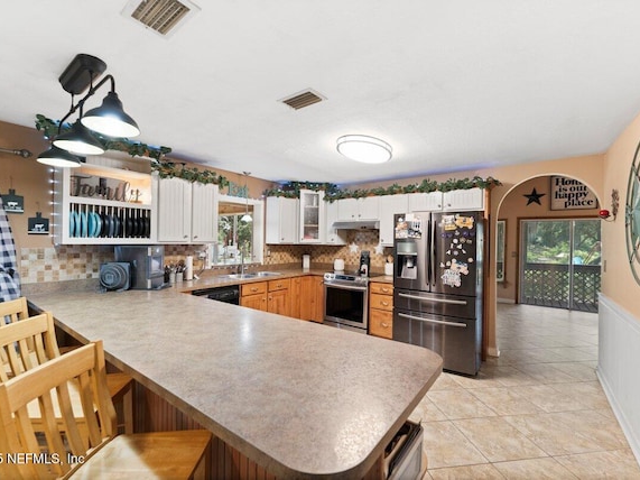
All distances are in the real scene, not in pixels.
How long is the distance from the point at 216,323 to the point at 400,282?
8.21ft

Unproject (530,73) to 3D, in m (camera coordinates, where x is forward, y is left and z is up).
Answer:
(1.81, -1.19, 0.94)

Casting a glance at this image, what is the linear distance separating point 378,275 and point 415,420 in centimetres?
233

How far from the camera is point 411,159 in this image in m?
3.68

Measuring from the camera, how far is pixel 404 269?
3.80 m

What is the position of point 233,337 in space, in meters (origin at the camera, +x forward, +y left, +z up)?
(1.63, 0.44, -0.49)

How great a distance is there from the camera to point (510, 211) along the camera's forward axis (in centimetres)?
716

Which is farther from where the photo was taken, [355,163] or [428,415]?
[355,163]

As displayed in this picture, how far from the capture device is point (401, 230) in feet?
12.5

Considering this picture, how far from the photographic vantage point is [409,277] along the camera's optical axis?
374 centimetres

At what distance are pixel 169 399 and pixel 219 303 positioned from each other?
1389 mm

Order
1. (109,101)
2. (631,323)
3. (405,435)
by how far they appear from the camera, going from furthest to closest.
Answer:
(631,323), (109,101), (405,435)

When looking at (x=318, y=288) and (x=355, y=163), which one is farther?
(x=318, y=288)

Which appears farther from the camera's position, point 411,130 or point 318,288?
point 318,288

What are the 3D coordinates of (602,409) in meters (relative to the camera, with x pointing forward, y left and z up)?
(2.70, -2.38, -1.43)

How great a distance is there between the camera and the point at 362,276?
445 cm

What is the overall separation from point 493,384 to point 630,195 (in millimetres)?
2031

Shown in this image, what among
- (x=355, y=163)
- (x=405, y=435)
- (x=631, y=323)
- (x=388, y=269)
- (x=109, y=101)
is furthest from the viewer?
(x=388, y=269)

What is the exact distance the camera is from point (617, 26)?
4.67 ft

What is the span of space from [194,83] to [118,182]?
171 cm

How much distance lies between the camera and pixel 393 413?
0.94m

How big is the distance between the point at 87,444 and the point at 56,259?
7.16ft

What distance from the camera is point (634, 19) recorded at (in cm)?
138
